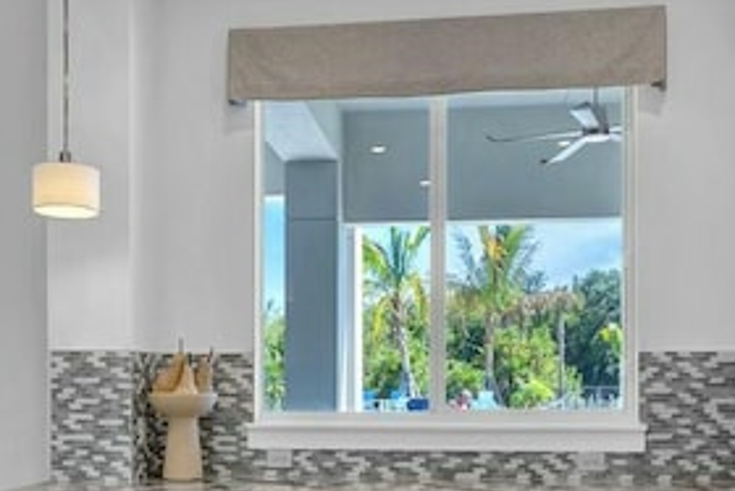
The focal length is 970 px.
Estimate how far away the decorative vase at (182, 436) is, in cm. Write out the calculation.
Opposite edges: (181, 391), (181, 483)
Real span ≈ 36.8 cm
Span in the image = 483 − 391 = 92 px
Depth = focal length × real span ÷ span in the image = 970 × 36.8 ÷ 92 = 388.0 cm
